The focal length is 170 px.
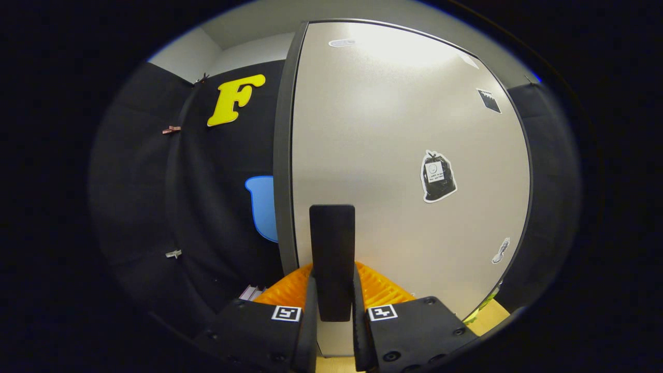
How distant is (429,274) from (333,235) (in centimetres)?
13.9

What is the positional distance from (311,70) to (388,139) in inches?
4.93

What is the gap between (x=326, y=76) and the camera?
13.9 cm

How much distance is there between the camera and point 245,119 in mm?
568

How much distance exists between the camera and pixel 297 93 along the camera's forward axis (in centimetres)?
14.3

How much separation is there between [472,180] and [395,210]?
0.321 feet

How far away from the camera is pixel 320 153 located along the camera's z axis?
14.6cm

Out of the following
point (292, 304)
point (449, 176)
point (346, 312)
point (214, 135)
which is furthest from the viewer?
point (214, 135)

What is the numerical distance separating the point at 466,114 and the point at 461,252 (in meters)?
0.180

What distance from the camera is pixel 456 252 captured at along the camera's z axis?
0.146m

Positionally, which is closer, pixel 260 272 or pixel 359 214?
pixel 359 214

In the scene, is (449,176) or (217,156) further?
(217,156)

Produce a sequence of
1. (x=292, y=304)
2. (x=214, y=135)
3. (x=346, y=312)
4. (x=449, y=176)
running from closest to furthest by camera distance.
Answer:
(x=292, y=304)
(x=346, y=312)
(x=449, y=176)
(x=214, y=135)

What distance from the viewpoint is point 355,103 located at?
0.140 m

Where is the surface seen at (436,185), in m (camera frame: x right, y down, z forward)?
(0.095, -0.009, 0.141)

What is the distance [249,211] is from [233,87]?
0.677 meters

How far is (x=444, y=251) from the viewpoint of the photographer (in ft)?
0.480

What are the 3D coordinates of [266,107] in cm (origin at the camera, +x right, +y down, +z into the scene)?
(-28.5, -40.4, 57.1)

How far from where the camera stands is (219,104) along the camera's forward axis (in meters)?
0.545

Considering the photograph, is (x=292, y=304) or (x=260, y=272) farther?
(x=260, y=272)

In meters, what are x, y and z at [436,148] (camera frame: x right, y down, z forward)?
(0.097, -0.050, 0.138)

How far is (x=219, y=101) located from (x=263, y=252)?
81.8 cm

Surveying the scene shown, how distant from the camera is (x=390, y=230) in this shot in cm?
14.7
